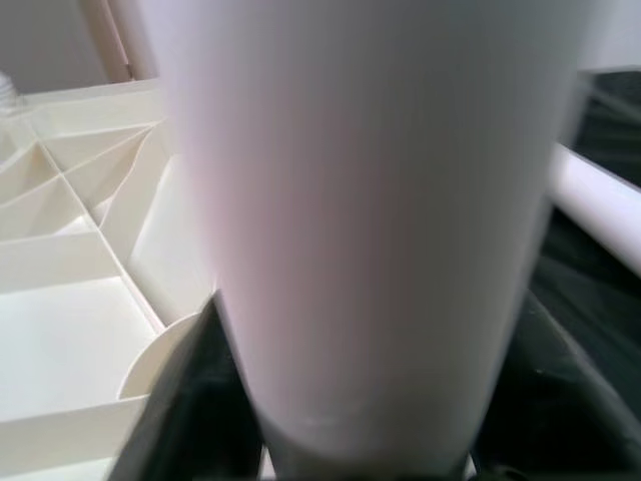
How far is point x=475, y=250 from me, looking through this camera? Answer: approximately 52 mm
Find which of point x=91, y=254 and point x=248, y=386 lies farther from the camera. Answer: point x=91, y=254
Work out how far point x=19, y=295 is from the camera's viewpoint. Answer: approximately 182 mm
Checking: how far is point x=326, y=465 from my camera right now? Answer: approximately 61 mm
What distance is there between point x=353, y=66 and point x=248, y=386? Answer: approximately 47 mm
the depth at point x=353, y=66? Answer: approximately 41 mm
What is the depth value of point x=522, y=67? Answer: approximately 43 mm
